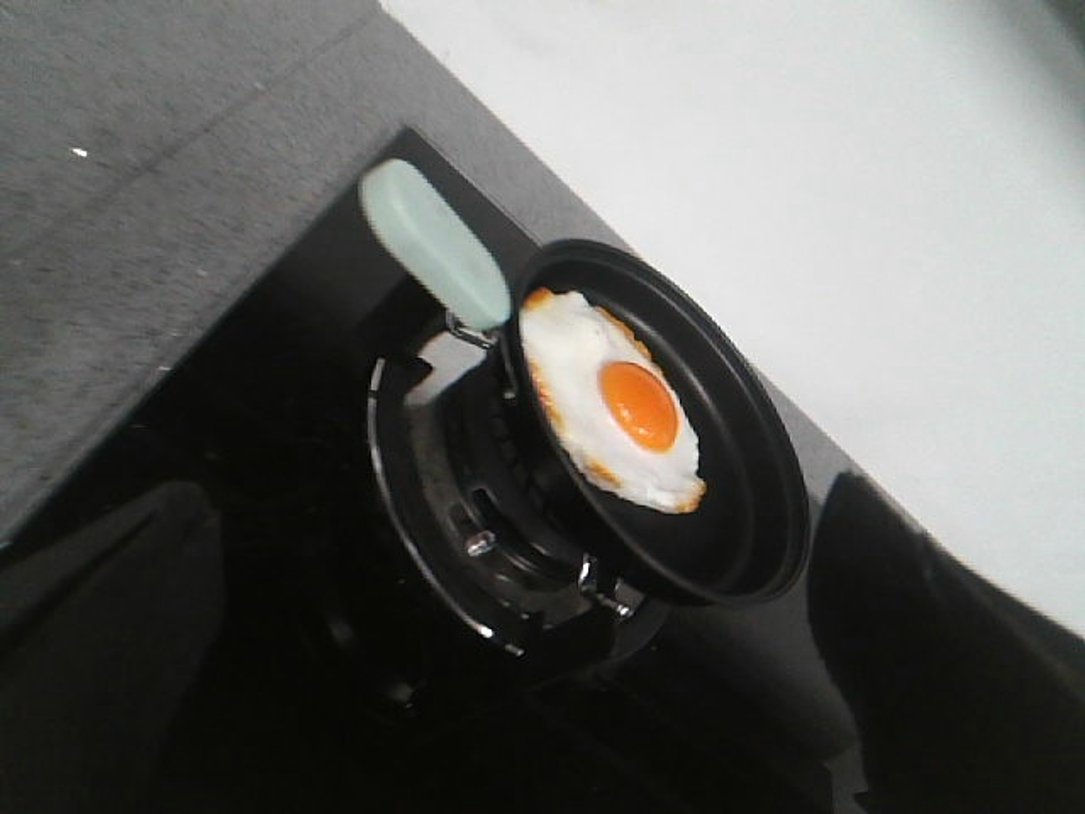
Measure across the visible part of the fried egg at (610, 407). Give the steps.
True size ≈ 10.6 cm
Edge pixels: (538, 290), (675, 512)
Apparent size = √((675 − 538)² + (512 − 290)²) = 261 px
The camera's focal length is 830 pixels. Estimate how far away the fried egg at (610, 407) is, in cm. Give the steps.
Distance = focal length × true size / apparent size = 830 × 10.6 / 261 = 33.7 cm
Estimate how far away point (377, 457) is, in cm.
32.1
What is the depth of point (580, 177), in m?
0.588
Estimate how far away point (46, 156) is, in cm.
30.3
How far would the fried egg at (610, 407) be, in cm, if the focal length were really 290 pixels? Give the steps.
Distance = focal length × true size / apparent size = 290 × 10.6 / 261 = 11.8 cm
